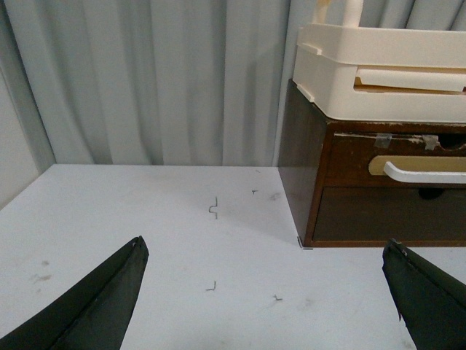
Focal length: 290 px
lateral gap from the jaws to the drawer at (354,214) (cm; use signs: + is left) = -17.3
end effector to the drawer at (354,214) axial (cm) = 26.9
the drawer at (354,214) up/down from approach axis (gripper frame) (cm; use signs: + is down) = 19.1
